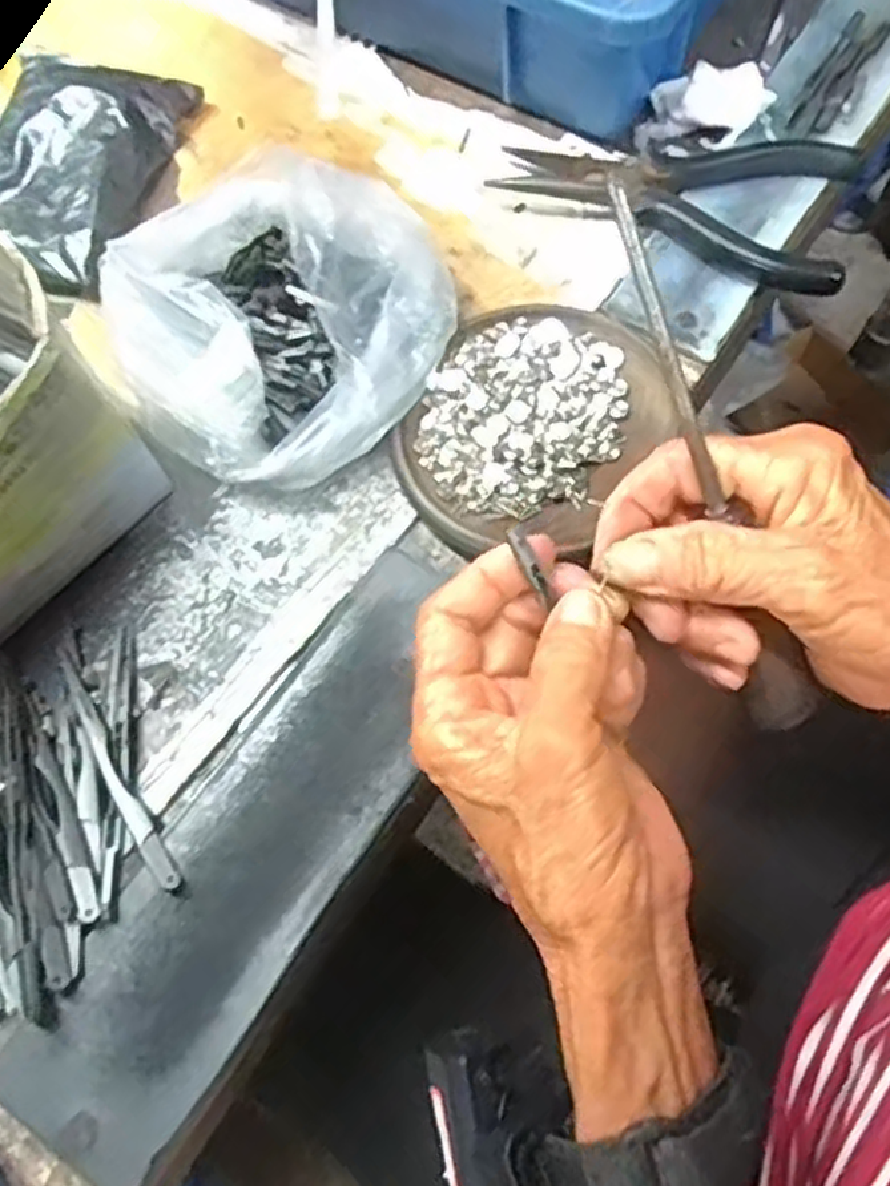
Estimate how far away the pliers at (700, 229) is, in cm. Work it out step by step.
Opposite edges: (490, 184), (863, 161)
Real size parallel to the image plane: about 16.3 cm
Size in the image = sqrt((863 - 490)^2 + (184 - 161)^2) = 374 px
Focal length: about 920 px
Depth = focal length * real size / size in the image = 920 * 16.3 / 374 = 40.1 cm
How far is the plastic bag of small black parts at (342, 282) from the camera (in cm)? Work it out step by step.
Opposite edges: (130, 404), (430, 234)
Real size parallel to the image plane: about 13.5 cm
Size in the image = sqrt((430 - 130)^2 + (404 - 234)^2) = 345 px
Depth = focal length * real size / size in the image = 920 * 13.5 / 345 = 36.0 cm
